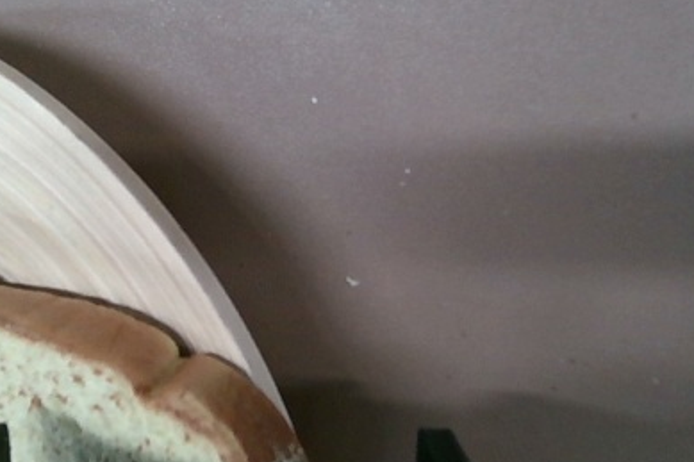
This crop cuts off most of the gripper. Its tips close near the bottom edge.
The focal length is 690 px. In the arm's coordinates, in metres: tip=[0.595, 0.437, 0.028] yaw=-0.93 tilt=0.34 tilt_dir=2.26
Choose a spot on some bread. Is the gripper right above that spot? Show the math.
Bread: pixel (100, 455)
Spot straight below the gripper: (219, 443)
Offset right in the picture ≈ -0.013 m
Offset up in the picture ≈ 0.011 m
Picture right, in the arm's axes = (cos(yaw), sin(yaw)) = (cos(-0.93), sin(-0.93)) = (0.598, -0.802)
Picture up, in the arm's axes = (-sin(yaw), cos(yaw)) = (0.802, 0.598)
Move = offset right × picture right + offset up × picture up = -0.013 × (0.598, -0.802) + 0.011 × (0.802, 0.598) = (0.001, 0.017) m
Goal = tip + move = (0.595, 0.437) + (0.001, 0.017) = (0.596, 0.454) m
Length of the move = √(0.001² + 0.017²) = 0.017 m
Lined up (within 0.02 m)? 0.017 < 0.02, so yes
